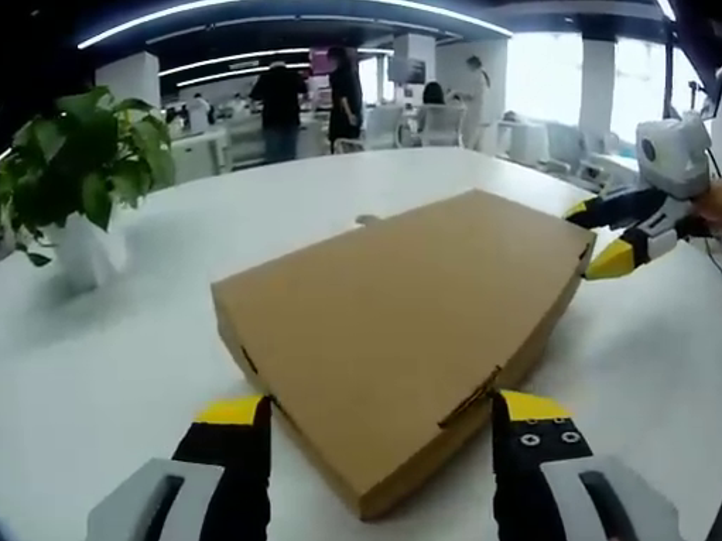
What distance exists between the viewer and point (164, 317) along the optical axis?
0.940 feet

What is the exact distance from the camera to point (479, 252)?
195 mm

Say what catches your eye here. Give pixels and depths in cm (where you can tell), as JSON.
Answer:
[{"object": "white round table", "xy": [103, 382]}, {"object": "shoe box", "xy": [407, 311], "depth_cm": 14.6}]

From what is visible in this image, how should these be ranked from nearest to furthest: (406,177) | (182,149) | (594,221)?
(594,221), (406,177), (182,149)

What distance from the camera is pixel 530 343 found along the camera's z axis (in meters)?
0.140

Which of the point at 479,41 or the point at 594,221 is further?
the point at 479,41

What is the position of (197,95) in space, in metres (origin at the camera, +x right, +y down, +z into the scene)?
(-3.556, -3.658, 4.837)

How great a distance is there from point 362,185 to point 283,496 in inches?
24.08

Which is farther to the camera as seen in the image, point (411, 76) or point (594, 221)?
point (411, 76)

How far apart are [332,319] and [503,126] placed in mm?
4770

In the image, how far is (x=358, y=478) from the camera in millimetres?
80

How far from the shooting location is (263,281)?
0.167 meters

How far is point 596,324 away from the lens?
244mm

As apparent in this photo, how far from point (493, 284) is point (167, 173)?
495mm

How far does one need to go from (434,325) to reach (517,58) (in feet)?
19.458

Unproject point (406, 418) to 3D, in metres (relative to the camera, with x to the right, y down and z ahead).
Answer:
(0.016, 0.054, 0.098)

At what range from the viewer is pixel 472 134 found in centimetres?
321.3

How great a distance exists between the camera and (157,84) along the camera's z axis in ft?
11.861
